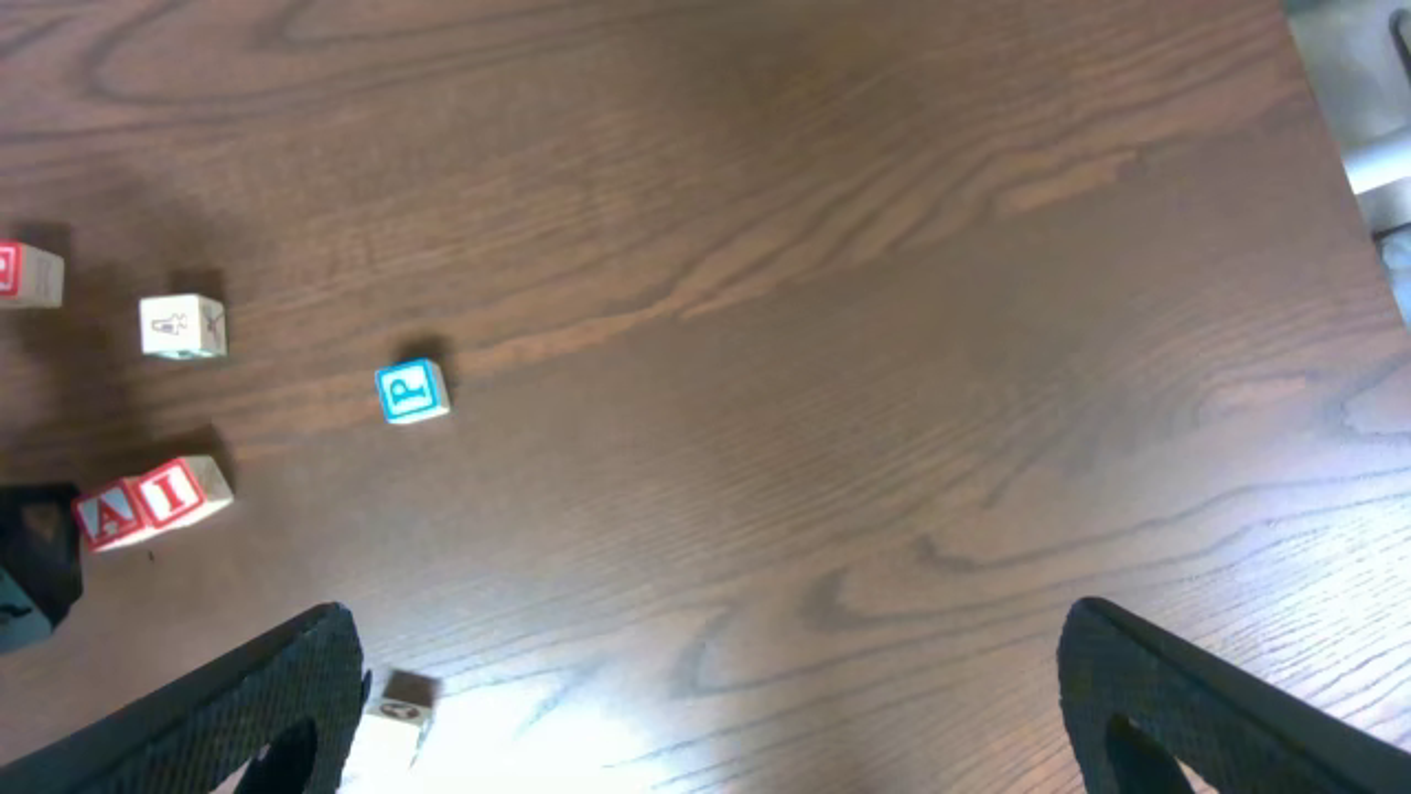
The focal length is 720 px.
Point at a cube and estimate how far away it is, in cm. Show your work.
Position in the image: (111, 512)
Opposite edges: (102, 490), (121, 546)
Apparent span = √((121 - 102)² + (546 - 490)²) = 59 px
True span ≈ 3.2 cm
Depth = focal length · true span / apparent span = 720 · 3.2 / 59 = 39.1 cm
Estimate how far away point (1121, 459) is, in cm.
48.1
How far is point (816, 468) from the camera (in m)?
0.456
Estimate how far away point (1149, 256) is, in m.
0.495
